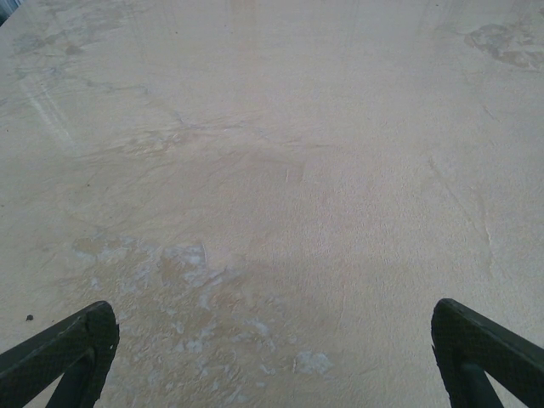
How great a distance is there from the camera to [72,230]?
184 mm

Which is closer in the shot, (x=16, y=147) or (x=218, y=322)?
(x=218, y=322)

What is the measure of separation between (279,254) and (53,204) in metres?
0.138

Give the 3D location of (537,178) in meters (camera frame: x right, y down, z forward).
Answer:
(0.164, -0.014, 0.199)

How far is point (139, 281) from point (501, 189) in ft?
0.689

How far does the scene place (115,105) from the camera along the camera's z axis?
251 millimetres

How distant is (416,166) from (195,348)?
0.165 metres

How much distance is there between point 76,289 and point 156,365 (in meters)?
0.059

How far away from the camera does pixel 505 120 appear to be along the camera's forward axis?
23.1cm

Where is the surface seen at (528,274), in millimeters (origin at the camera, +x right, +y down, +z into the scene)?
(129, 36, 162)

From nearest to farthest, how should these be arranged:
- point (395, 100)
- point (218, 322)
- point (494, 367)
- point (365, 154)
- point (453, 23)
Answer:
point (494, 367) < point (218, 322) < point (365, 154) < point (395, 100) < point (453, 23)

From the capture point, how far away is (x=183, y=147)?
0.221m

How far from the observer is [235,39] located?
0.307 m

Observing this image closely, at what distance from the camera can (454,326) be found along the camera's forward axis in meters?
0.083

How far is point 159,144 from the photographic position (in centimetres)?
22.4

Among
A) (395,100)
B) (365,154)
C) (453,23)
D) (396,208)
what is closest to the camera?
(396,208)

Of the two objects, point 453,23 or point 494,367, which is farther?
point 453,23

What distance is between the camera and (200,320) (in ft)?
0.500

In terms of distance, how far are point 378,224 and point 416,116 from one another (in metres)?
0.102

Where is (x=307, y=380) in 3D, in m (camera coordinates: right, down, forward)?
(0.016, 0.074, 0.137)

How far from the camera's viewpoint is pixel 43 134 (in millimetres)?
233

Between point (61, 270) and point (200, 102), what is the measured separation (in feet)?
0.486

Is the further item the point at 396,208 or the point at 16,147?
the point at 16,147
